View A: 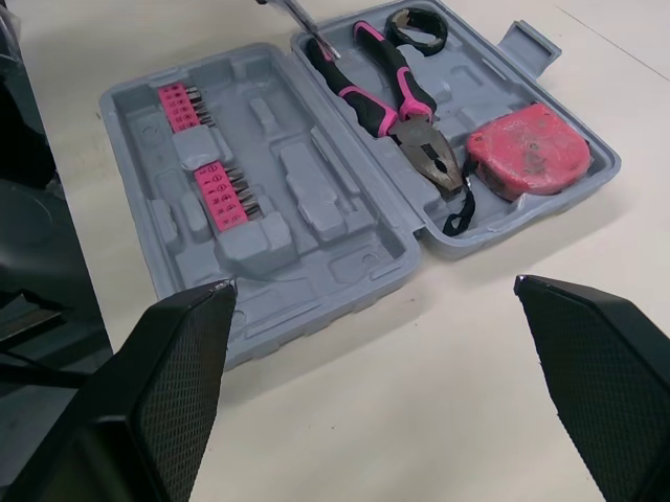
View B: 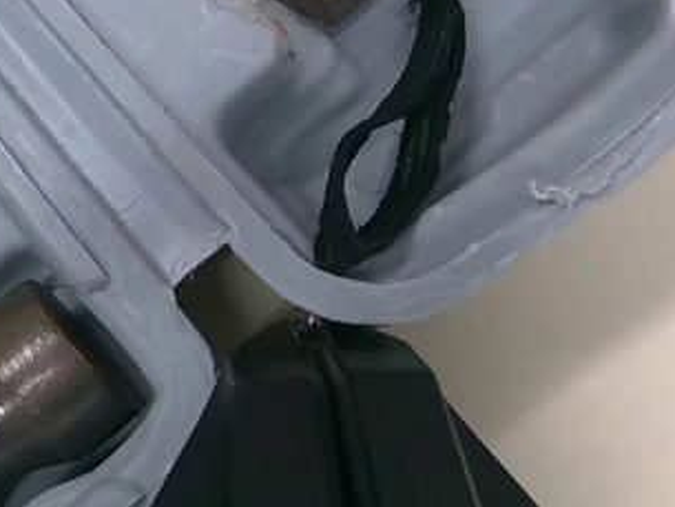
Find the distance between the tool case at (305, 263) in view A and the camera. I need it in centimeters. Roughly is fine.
20 cm
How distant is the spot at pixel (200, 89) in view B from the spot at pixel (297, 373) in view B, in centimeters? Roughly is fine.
4 cm
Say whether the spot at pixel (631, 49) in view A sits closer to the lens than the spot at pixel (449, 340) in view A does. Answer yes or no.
no
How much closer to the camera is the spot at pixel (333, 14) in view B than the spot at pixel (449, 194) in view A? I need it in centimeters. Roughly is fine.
11 cm
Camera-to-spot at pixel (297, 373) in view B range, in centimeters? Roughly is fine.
8 cm
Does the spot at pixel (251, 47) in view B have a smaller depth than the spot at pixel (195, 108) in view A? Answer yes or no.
yes
